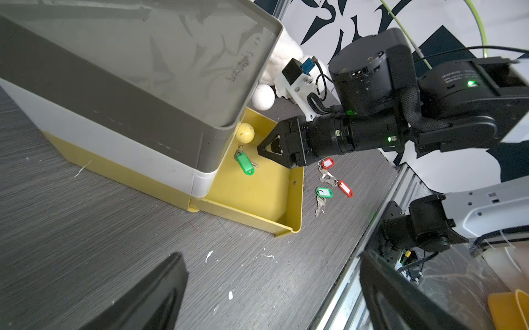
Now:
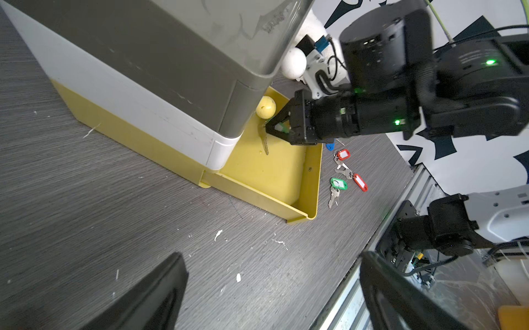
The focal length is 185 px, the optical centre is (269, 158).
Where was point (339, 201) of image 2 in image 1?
[325, 209]
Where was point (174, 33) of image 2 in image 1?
[147, 102]
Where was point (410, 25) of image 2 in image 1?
moved
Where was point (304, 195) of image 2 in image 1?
[290, 209]
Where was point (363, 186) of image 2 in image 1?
[348, 192]
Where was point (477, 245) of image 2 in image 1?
[453, 241]
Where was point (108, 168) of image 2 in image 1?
[99, 204]
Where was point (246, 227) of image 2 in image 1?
[235, 245]
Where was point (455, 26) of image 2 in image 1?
[419, 35]
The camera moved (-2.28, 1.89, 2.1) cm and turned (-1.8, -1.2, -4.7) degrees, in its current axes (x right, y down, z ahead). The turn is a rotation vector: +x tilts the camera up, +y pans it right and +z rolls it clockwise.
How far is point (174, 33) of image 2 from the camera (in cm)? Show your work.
Same point in image 1: (147, 102)
Lens distortion: small, but non-square pixels can throw off triangulation
Depth by eye ≈ 10.1 cm
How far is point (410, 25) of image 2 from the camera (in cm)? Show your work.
Same point in image 1: it moved, so can't triangulate
Depth by eye ≈ 14.4 cm
